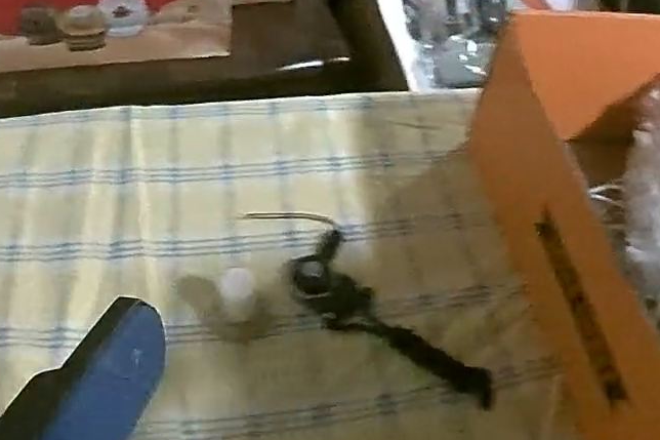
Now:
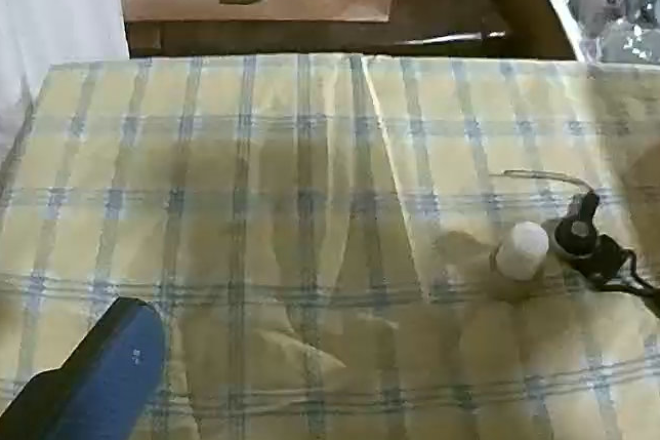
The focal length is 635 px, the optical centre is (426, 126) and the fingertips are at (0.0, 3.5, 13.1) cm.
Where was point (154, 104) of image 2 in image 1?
out of view
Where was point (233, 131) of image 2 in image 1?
[12, 189]
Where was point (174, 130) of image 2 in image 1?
out of view
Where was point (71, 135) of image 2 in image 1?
out of view
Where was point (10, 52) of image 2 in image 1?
out of view
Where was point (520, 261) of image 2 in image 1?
[228, 305]
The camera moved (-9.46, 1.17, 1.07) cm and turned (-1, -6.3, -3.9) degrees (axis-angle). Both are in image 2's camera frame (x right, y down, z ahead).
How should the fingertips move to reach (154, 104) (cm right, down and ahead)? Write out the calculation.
Match in image 1: out of view, so can't triangulate
Depth by eye ≈ 30.0 cm
Right of the camera ≈ -13.8 cm
Down from the camera ≈ -1.1 cm
Offset = (right, down, depth) − fingertips = (-13.8, -1.1, 30.0) − (0.0, 3.5, 13.1) = (-13.8, -4.6, 16.9) cm
Is that point where the fingertips would close? no
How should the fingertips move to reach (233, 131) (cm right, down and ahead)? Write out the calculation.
Match in image 1: (12, 189)
Lens distortion: too large to triangulate
Depth by eye ≈ 29.5 cm
Right of the camera ≈ -9.3 cm
Down from the camera ≈ 0.3 cm
Offset = (right, down, depth) − fingertips = (-9.3, 0.3, 29.5) − (0.0, 3.5, 13.1) = (-9.3, -3.2, 16.4) cm
Is that point where the fingertips would close? no
